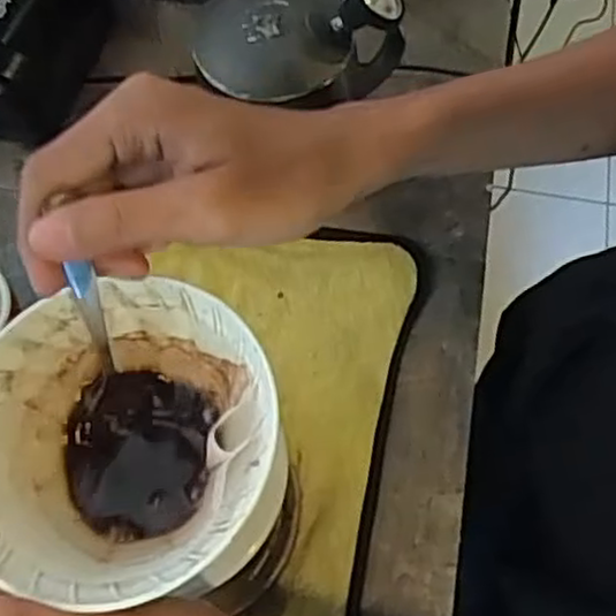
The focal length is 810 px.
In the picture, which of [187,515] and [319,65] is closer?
[187,515]

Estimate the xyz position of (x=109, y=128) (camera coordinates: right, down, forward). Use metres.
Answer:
(-0.066, -0.061, 0.271)

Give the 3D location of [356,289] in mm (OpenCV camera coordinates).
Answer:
(31, -13, 507)

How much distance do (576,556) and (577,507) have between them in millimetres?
26

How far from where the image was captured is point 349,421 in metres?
0.48

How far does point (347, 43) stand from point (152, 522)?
256mm

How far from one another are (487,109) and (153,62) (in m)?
0.33

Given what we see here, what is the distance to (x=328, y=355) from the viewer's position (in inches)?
19.55

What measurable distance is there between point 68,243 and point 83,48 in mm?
341

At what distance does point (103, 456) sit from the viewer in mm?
343

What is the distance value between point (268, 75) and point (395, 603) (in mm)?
286

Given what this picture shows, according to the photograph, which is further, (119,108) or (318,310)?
(318,310)

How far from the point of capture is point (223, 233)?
27.7 cm

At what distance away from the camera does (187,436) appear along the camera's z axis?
1.107 ft

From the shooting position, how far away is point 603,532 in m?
0.40

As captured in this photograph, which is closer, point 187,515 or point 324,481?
point 187,515

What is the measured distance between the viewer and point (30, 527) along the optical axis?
0.31m

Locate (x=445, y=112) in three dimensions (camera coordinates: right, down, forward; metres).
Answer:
(0.055, -0.079, 0.315)

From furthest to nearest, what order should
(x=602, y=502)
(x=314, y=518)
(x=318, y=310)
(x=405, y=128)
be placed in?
1. (x=318, y=310)
2. (x=314, y=518)
3. (x=602, y=502)
4. (x=405, y=128)

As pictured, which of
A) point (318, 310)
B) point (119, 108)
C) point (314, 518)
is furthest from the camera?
point (318, 310)

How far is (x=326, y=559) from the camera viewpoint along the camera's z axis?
0.45m

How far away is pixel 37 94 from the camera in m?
0.56

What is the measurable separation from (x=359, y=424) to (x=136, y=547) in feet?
0.62
